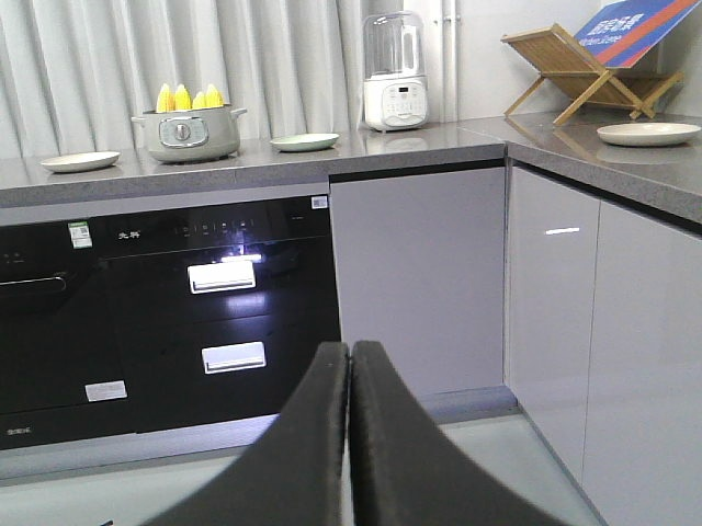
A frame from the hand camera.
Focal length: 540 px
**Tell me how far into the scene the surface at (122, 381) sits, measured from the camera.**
1.50 m.

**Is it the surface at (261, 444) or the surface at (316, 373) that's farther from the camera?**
The surface at (316, 373).

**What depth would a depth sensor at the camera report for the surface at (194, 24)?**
1.82 m.

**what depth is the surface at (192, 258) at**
1.41 m.

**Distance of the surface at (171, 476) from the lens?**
1.54 m.

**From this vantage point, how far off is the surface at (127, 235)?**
1.37 m.

